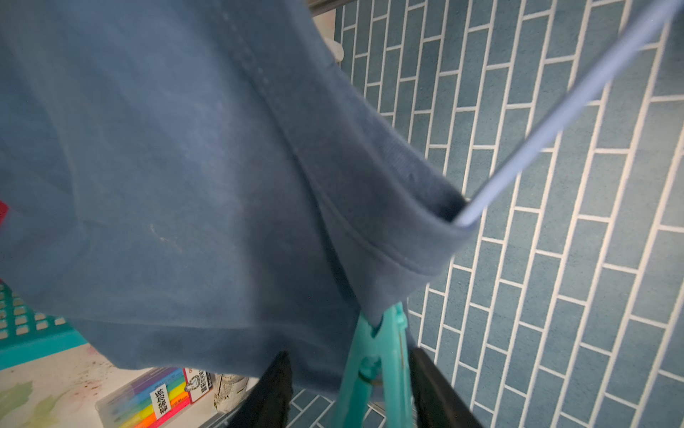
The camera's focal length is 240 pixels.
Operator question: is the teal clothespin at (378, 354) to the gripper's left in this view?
no
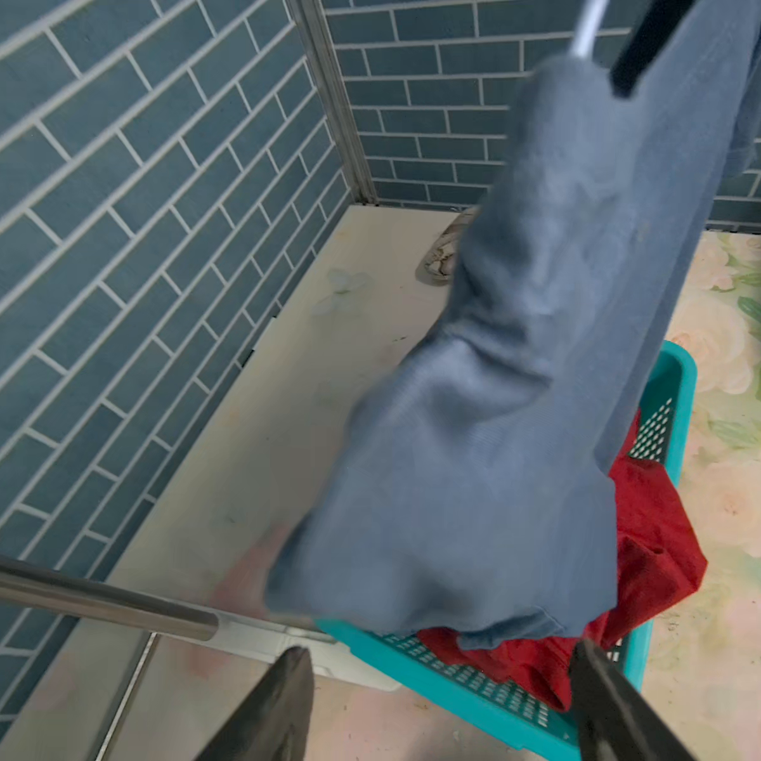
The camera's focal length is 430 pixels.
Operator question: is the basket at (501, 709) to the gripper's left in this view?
no
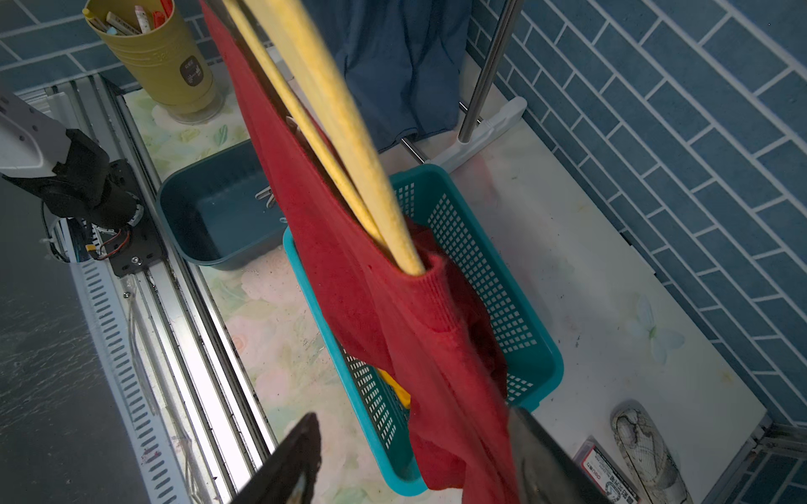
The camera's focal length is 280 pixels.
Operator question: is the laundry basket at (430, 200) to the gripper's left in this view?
no
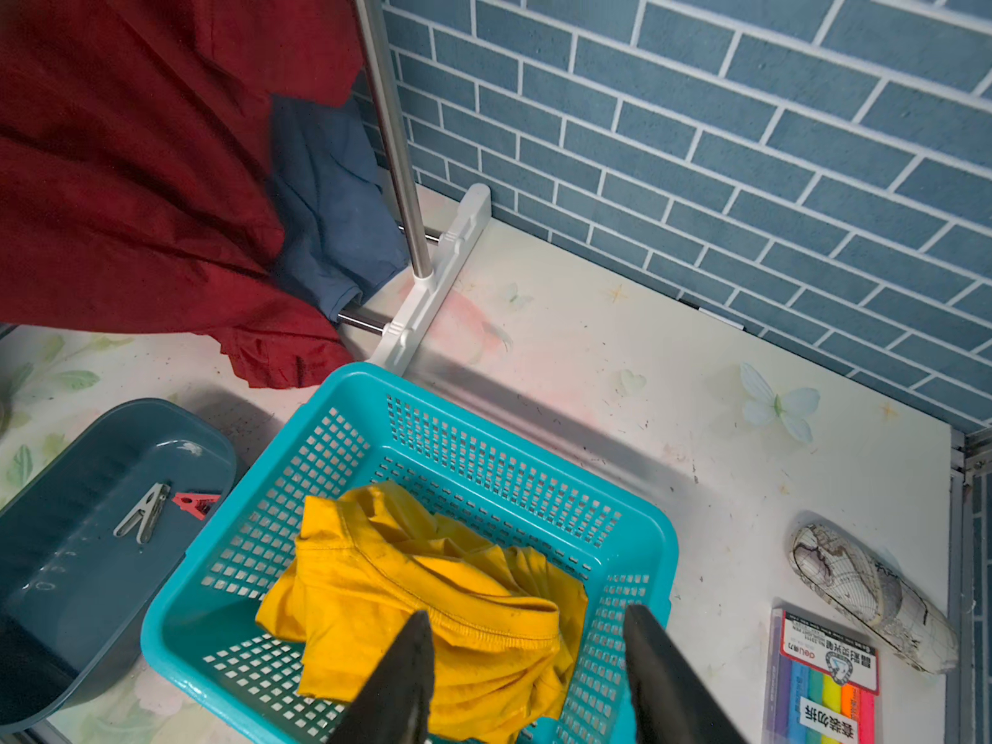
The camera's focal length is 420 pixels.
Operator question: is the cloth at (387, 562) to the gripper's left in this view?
yes
